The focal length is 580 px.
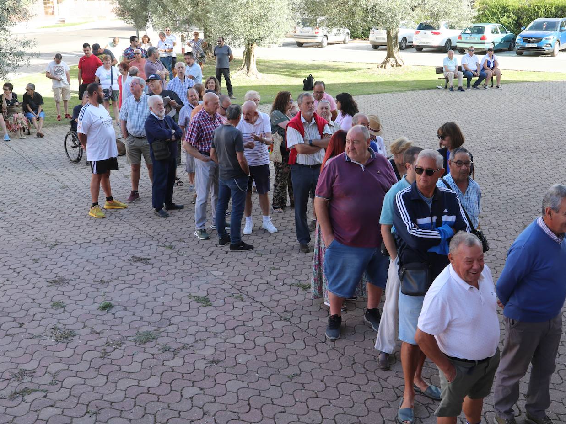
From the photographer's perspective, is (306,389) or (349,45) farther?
(349,45)

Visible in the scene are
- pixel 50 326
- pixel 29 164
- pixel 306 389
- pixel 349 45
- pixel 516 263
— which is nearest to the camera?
pixel 516 263

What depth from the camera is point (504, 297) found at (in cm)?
407

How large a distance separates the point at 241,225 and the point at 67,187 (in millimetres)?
3988

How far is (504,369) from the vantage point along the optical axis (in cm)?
416

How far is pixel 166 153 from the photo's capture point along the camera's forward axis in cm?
845

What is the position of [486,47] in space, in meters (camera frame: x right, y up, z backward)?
(10.61, 8.59, -30.55)

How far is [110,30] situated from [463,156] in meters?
50.2

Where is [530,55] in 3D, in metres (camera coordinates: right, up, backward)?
(12.93, 8.20, -30.63)

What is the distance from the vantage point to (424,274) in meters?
4.15

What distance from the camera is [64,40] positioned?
41.3 meters

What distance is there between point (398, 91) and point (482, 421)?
17.9 meters

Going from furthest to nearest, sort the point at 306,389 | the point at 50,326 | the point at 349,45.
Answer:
the point at 349,45
the point at 50,326
the point at 306,389

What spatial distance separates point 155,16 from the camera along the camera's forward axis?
91.9 feet

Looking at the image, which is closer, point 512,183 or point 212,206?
point 212,206

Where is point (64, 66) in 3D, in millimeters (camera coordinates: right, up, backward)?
(-6084, 4054, -16254)

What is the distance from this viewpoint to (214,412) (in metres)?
4.36

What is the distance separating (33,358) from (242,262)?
2758mm

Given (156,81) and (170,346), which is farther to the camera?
(156,81)

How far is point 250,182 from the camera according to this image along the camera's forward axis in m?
7.72

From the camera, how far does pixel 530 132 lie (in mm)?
14379

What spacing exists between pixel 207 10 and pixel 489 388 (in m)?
24.5

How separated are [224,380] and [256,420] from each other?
23.0 inches
